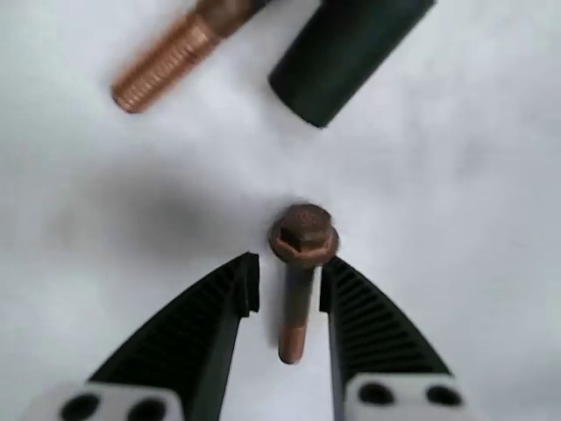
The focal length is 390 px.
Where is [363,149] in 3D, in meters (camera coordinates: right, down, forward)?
(0.024, -0.018, 0.116)

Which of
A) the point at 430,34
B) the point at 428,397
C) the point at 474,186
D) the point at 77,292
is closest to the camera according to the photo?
the point at 428,397

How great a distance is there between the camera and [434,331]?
0.539 feet

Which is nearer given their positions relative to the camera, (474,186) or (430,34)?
(430,34)

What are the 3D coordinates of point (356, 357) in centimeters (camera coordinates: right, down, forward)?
(1.7, 3.3, 8.8)

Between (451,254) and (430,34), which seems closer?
(430,34)

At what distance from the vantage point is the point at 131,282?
14.3 centimetres

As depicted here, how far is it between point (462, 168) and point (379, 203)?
2.6cm

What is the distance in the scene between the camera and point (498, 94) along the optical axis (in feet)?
0.352

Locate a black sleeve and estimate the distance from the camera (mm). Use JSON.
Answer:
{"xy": [346, 53], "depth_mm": 83}

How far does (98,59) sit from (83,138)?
2.3 cm

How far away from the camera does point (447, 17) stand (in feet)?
0.314

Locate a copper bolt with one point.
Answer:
(300, 263)

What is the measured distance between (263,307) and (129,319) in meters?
0.053

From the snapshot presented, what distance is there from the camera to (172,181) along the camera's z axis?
120mm

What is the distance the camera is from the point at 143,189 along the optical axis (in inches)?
4.76

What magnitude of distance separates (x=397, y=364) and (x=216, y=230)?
70 millimetres

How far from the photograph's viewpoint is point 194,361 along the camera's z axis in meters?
0.087

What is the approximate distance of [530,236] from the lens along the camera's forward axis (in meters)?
0.137
